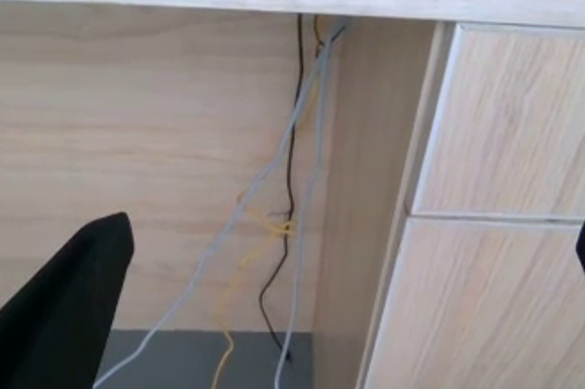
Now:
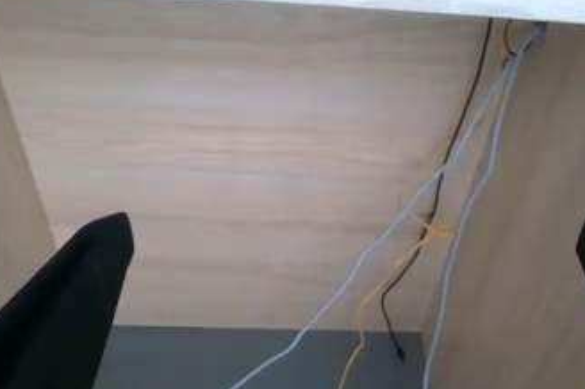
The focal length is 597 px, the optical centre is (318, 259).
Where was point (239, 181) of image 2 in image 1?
[85, 179]
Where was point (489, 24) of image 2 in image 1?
[300, 13]
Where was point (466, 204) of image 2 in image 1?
[321, 202]
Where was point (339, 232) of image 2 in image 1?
[201, 232]
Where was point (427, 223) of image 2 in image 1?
[279, 221]
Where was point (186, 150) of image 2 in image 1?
[23, 149]
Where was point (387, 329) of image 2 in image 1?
[267, 329]
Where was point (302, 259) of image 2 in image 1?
[170, 259]
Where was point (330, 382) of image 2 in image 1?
[208, 385]
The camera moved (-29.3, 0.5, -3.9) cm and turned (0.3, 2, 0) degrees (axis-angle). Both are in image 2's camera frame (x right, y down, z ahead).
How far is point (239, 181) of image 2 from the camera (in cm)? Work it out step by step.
Match in image 1: (85, 179)
Lens distortion: small
With the camera's turn undone = (85, 179) rotated by (-0.3, -2, 0) degrees = (61, 181)
Parallax in x = 61 − 239 = -178 px
Pixels from centre = 61 − 318 = -257 px
Depth = (focal length × move right − pixels from centre × move ahead) / parallax = (597 × (-29.3) − (-257) × (-3.9)) / (-178) = (-17492.1 − 1002.3) / (-178) = -18494.4 / (-178) = 103.9 cm
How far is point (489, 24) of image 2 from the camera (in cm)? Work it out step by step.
Match in image 1: (300, 13)
Lens distortion: small
With the camera's turn undone = (300, 13) rotated by (-0.3, -2, 0) degrees = (279, 16)
Parallax in x = 279 − 489 = -210 px
Pixels from centre = 279 − 318 = -39 px
Depth = (focal length × move right − pixels from centre × move ahead) / parallax = (597 × (-29.3) − (-39) × (-3.9)) / (-210) = (-17492.1 − 152.1) / (-210) = -17644.2 / (-210) = 84.0 cm
